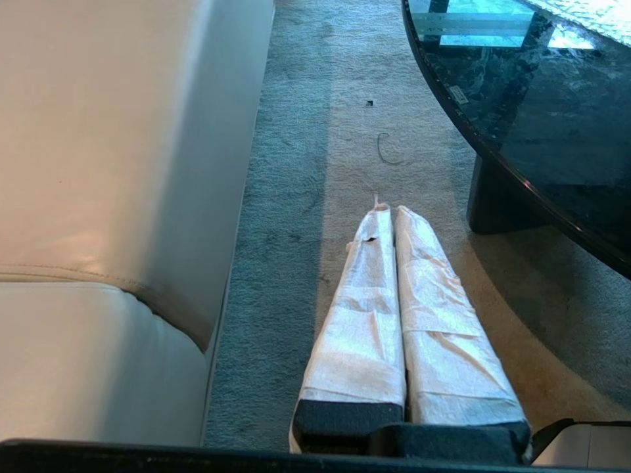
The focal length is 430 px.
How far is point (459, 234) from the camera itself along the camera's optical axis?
84.4 cm

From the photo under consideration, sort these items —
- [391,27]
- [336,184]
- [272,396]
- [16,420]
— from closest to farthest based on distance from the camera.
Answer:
[16,420] → [272,396] → [336,184] → [391,27]

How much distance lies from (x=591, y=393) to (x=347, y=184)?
60.5 cm

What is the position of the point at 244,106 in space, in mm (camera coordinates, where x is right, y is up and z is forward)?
(-112, 208, 699)

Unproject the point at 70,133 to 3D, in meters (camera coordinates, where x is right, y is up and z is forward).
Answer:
(-0.243, 0.103, 0.445)

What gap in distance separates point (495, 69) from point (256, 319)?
576 mm

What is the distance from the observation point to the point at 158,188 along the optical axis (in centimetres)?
43.0

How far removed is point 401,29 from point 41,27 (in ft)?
3.015

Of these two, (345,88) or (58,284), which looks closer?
(58,284)

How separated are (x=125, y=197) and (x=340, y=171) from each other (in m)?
0.594

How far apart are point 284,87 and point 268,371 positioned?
0.709 meters

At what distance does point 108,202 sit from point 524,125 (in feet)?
1.326

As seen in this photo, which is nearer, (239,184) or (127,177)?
(127,177)

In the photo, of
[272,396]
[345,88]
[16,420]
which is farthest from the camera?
[345,88]

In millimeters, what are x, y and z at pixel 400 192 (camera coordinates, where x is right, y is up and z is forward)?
(184, 93, 906)

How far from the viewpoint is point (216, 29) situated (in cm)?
57.6

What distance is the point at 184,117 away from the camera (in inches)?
18.70

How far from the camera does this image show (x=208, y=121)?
1.763 ft

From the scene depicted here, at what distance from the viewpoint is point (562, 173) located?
37.2cm

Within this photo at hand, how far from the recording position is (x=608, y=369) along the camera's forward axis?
27.05 inches

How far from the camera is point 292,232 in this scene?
0.886 metres

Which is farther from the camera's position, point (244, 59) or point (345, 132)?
point (345, 132)

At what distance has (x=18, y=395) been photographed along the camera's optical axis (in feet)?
1.084
